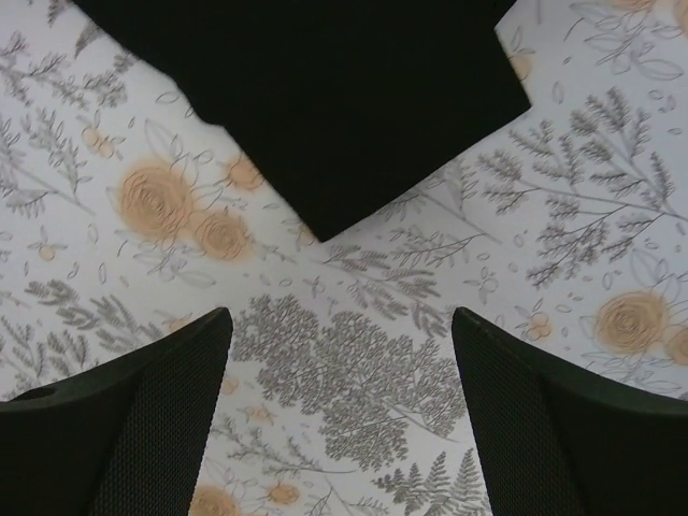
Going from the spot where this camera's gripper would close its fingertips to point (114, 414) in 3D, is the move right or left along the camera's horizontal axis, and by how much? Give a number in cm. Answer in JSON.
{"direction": "left", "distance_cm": 4.1}

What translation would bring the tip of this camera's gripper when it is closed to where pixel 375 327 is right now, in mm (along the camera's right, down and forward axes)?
(20, 19, 102)

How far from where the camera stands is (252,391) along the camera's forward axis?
0.886ft

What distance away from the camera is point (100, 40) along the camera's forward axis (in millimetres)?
212

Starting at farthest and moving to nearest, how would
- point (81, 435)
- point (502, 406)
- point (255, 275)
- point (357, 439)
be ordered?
point (357, 439) → point (255, 275) → point (502, 406) → point (81, 435)

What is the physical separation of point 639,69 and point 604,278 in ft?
0.354

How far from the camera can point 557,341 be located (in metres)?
0.247

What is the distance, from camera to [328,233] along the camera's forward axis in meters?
0.235

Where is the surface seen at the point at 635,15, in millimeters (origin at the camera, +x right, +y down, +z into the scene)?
(137, -116, 196)

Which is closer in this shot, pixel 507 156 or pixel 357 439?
pixel 507 156

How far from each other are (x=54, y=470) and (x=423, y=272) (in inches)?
7.86

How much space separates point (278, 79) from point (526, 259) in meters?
0.163

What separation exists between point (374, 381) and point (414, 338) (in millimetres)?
38

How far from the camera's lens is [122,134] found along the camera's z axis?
0.226 meters

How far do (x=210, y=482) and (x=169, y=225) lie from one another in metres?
0.185

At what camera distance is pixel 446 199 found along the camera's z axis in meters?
0.227

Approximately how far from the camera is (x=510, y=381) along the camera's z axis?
0.323 ft

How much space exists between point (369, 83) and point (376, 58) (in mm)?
12

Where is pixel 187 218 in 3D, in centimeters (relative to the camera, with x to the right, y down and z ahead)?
(-8.9, -2.5, 23.8)

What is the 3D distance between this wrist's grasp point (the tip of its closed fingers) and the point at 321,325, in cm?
10.6

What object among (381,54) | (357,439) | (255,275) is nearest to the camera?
(381,54)

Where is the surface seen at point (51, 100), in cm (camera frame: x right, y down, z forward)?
(-15.6, -8.7, 22.3)

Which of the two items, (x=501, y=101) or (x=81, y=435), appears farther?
(x=501, y=101)

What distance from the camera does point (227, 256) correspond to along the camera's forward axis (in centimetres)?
24.3

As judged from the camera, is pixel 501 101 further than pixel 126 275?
No

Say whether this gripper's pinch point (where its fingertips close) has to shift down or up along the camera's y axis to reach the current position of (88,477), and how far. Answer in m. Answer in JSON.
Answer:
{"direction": "down", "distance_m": 0.016}

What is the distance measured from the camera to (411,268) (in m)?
0.239
